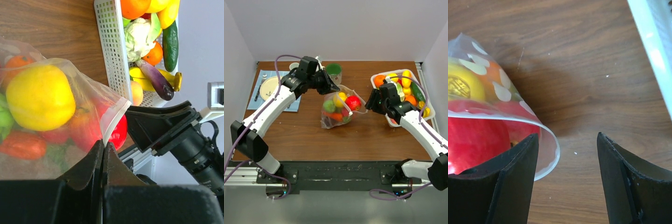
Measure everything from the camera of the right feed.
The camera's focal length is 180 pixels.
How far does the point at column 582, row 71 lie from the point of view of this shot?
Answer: 29.0 cm
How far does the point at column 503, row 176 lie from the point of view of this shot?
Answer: 7.2 cm
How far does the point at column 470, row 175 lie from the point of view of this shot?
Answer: 6.7 cm
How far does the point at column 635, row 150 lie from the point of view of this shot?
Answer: 27.4 cm
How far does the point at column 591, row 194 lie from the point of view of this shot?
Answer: 31.4 cm
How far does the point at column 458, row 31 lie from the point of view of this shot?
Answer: 38.6 cm
